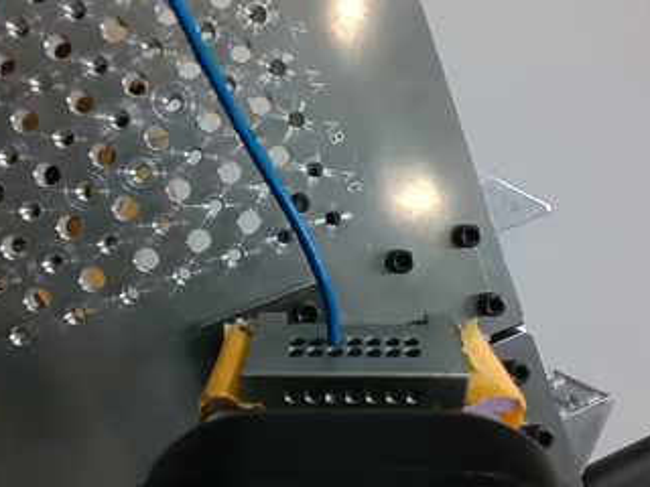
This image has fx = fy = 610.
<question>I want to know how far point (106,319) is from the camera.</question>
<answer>Close to 23 centimeters.</answer>
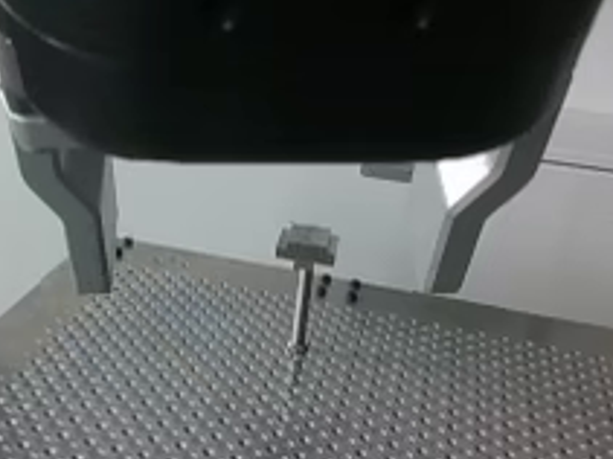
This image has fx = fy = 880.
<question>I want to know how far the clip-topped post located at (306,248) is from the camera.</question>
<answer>Close to 67 centimeters.</answer>
